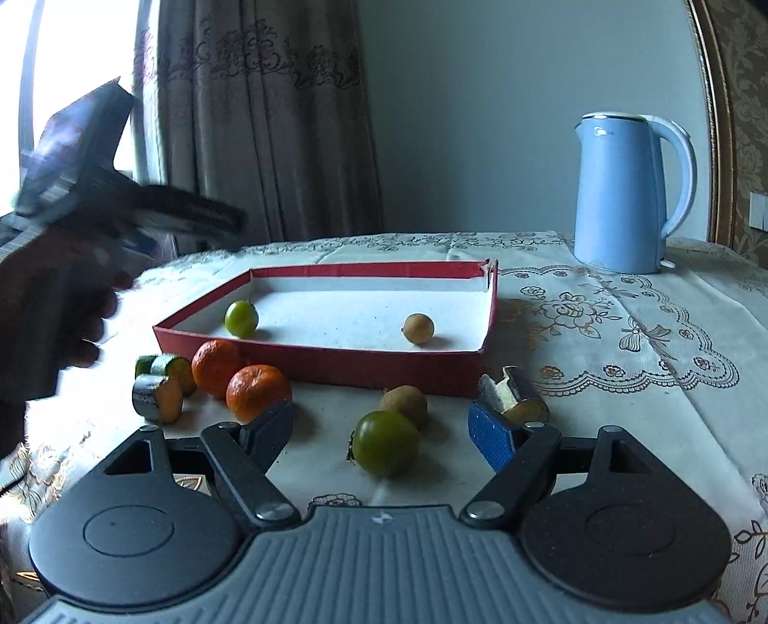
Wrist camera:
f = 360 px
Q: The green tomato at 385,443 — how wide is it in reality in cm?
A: 3.3cm wide.
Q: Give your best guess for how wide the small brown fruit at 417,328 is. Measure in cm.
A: About 2.6cm, judging by the image.
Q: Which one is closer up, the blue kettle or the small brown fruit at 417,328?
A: the small brown fruit
